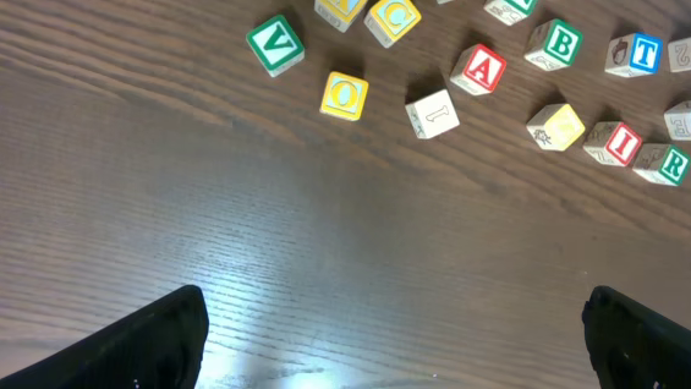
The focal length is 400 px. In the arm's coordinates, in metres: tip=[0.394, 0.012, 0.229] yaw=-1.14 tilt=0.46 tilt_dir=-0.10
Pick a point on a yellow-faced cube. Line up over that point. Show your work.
Yellow-faced cube: pixel (393, 17)
Spot straight below the gripper: (318, 192)
Error right in the picture ~ 0.052 m
Error up in the picture ~ 0.134 m
Picture right, in the arm's axes = (cos(yaw), sin(yaw)) = (cos(-1.14), sin(-1.14)) = (0.418, -0.909)
Picture up, in the arm's axes = (-sin(yaw), cos(yaw)) = (0.909, 0.418)
Move = error right * picture right + error up * picture up = 0.052 * (0.418, -0.909) + 0.134 * (0.909, 0.418) = (0.144, 0.009) m
Goal = tip + move = (0.394, 0.012) + (0.144, 0.009) = (0.538, 0.021) m
Distance to move = sqrt(0.144**2 + 0.009**2) = 0.144 m
Lined up before moving (within 0.02 m)? 0.144 >= 0.02, so no
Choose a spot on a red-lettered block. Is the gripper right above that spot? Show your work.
Red-lettered block: pixel (613, 143)
Spot straight below the gripper: (318, 192)
Error right in the picture ~ 0.254 m
Error up in the picture ~ 0.043 m
Picture right, in the arm's axes = (cos(yaw), sin(yaw)) = (cos(-1.14), sin(-1.14)) = (0.418, -0.909)
Picture up, in the arm's axes = (-sin(yaw), cos(yaw)) = (0.909, 0.418)
Move = error right * picture right + error up * picture up = 0.254 * (0.418, -0.909) + 0.043 * (0.909, 0.418) = (0.145, -0.213) m
Goal = tip + move = (0.394, 0.012) + (0.145, -0.213) = (0.539, -0.201) m
Distance to move = sqrt(0.145**2 + (-0.213)**2) = 0.258 m
Lined up (within 0.02 m)? 0.258 >= 0.02, so no
